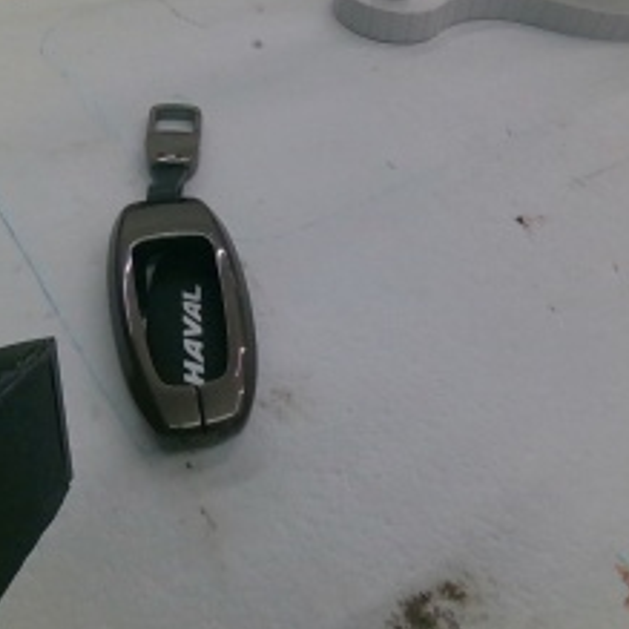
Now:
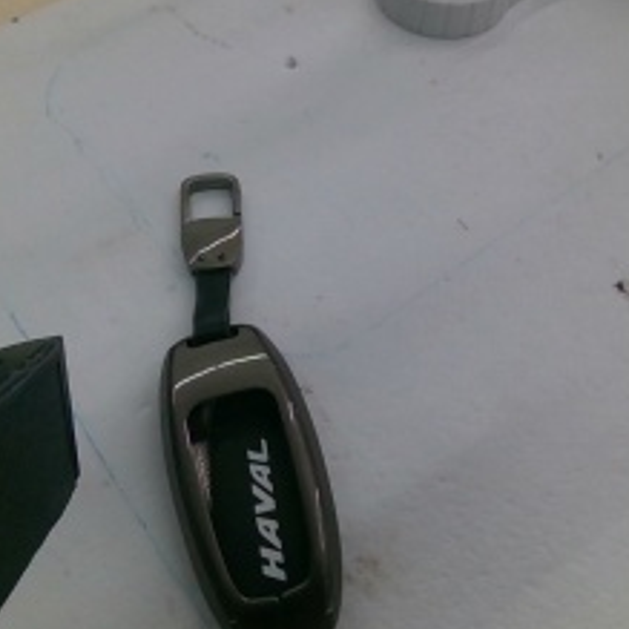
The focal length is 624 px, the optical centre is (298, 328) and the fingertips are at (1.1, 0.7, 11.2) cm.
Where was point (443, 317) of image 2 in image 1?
[368, 225]
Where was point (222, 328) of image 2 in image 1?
[173, 197]
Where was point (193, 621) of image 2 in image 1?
[115, 426]
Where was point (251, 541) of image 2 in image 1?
[177, 355]
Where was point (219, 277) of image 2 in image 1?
[175, 171]
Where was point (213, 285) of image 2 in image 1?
[169, 174]
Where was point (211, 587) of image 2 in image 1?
[135, 386]
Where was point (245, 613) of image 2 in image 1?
[164, 400]
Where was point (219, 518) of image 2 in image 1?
[152, 336]
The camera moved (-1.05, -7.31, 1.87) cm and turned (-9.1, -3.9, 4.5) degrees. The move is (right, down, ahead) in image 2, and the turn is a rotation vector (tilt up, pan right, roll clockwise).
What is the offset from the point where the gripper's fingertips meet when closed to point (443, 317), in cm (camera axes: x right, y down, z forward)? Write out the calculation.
Match in image 1: (368, 225)
Lens distortion: small
Corrected for the turn = (368, 225) rotated by (9.1, 3.9, -4.5) degrees = (402, 111)
Shift in y = 111 - 317 = -206 px
Pixels from centre = 111 - 328 = -217 px
Depth = (focal length · move down - pixels from centre · move ahead) / shift = (624 · (-7.31) - (-217) · 1.87) / (-206) = (-4561.44 - (-405.79)) / (-206) = -4155.65 / (-206) = 20.2 cm
Right of the camera = (x - centre x) · depth / focal length = (443 - 298) · 20.2 / 624 = 4.7 cm
Down from the camera = (y - centre y) · depth / focal length = (317 - 328) · 20.2 / 624 = -0.4 cm
From the fingertips = (right, down, depth) - fingertips = (4.7, -0.4, 20.2) - (1.1, 0.7, 11.2) = (3.6, -1.1, 9.0) cm
If I closed now, would that point be between the fingertips? no
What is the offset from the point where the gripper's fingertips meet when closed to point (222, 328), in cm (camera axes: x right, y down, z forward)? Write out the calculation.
Match in image 1: (173, 197)
Lens distortion: small
Corrected for the turn = (173, 197) rotated by (9.1, 3.9, -4.5) degrees = (198, 101)
Shift in y = 101 - 328 = -227 px
Pixels from centre = 101 - 328 = -227 px
Depth = (focal length · move down - pixels from centre · move ahead) / shift = (624 · (-7.31) - (-227) · 1.87) / (-227) = (-4561.44 - (-424.49)) / (-227) = -4136.95 / (-227) = 18.2 cm
Right of the camera = (x - centre x) · depth / focal length = (222 - 298) · 18.2 / 624 = -2.2 cm
Down from the camera = (y - centre y) · depth / focal length = (328 - 328) · 18.2 / 624 = 0.0 cm
From the fingertips = (right, down, depth) - fingertips = (-2.2, 0.0, 18.2) - (1.1, 0.7, 11.2) = (-3.3, -0.7, 7.0) cm
If I closed now, would that point be between the fingertips? no
